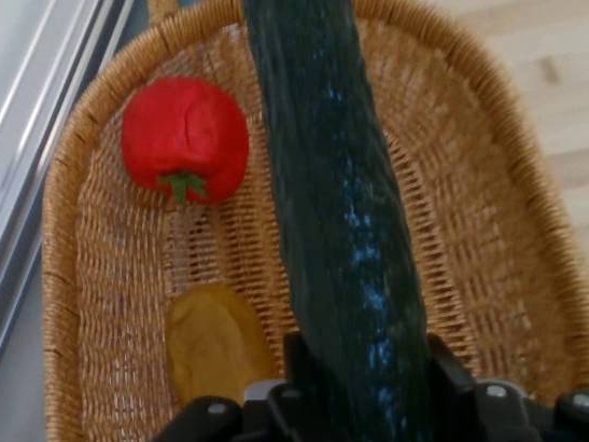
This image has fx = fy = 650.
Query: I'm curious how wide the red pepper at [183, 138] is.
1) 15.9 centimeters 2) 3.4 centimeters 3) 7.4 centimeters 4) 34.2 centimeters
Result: 3)
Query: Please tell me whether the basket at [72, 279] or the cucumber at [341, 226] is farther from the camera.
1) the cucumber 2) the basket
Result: 2)
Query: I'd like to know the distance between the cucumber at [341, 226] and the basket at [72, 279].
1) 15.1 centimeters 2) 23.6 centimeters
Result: 2)
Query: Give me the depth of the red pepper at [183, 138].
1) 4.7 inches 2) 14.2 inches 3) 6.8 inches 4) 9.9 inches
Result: 2)
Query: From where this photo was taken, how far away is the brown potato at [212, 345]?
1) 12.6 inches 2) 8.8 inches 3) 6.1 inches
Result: 1)
